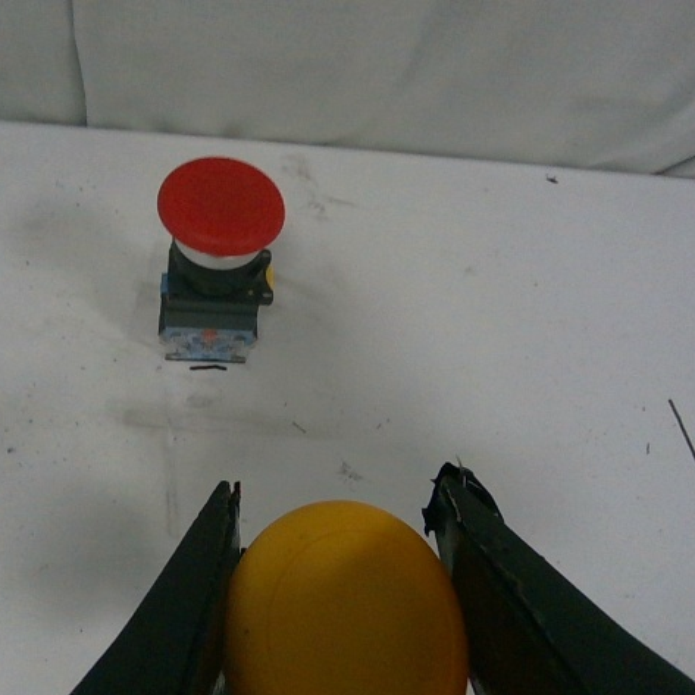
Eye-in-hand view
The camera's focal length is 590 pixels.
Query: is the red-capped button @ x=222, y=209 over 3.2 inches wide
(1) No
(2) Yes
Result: 1
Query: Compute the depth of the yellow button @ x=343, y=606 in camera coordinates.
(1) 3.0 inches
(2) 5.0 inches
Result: 1
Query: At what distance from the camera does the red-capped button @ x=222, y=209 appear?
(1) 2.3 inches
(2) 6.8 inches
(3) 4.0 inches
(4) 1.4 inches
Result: 2
